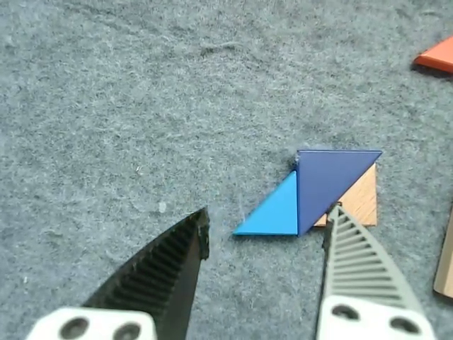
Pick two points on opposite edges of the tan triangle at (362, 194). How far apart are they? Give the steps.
Physical size ≈ 1.8 cm
Edge pixels: (342, 195), (376, 194)
Size in pixels = √((376 - 342)² + (195 - 194)²) = 34 px
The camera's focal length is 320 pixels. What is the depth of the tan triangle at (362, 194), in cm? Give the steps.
Distance = focal length · physical size / size in pixels = 320 · 1.8 / 34 = 16.9 cm
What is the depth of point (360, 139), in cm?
18.4
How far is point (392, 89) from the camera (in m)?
0.188
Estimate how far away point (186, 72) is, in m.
0.185
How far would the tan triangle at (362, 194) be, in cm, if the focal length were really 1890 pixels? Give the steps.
Distance = focal length · physical size / size in pixels = 1890 · 1.8 / 34 = 100.1 cm
